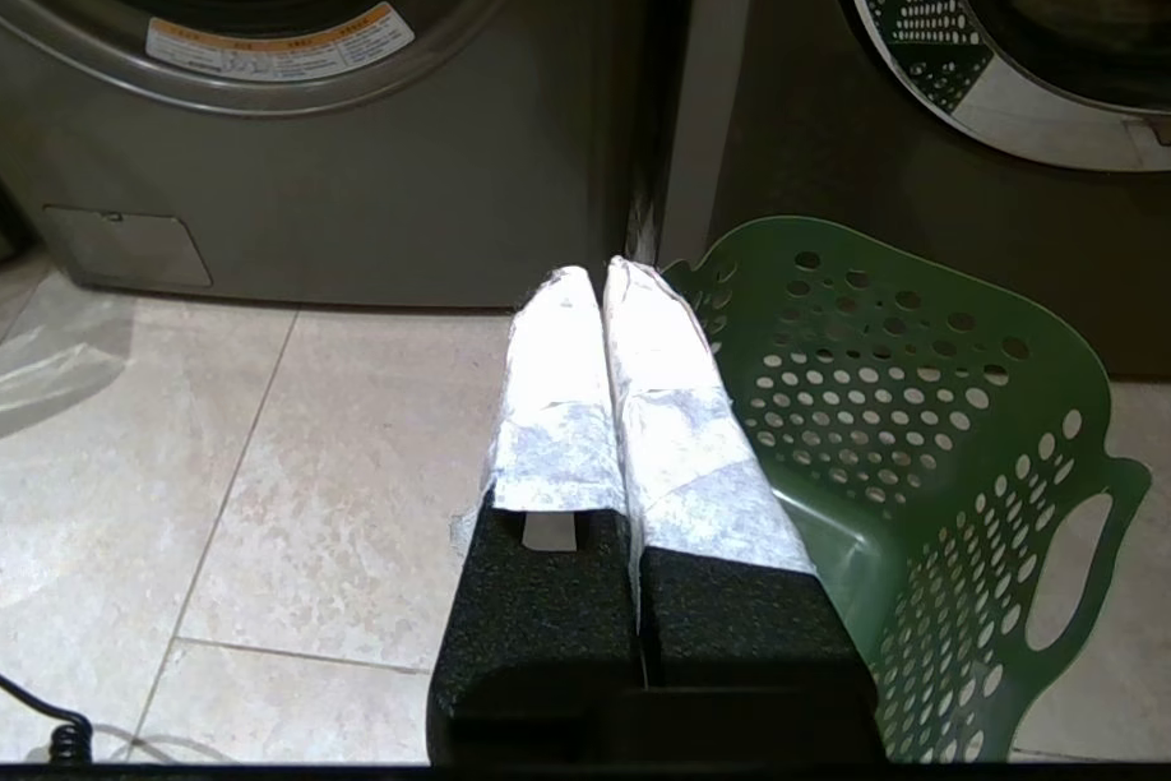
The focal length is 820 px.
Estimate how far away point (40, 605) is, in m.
0.77
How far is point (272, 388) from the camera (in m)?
0.91
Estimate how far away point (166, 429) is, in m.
0.88
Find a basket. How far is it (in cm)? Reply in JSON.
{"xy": [922, 412], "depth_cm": 67.4}
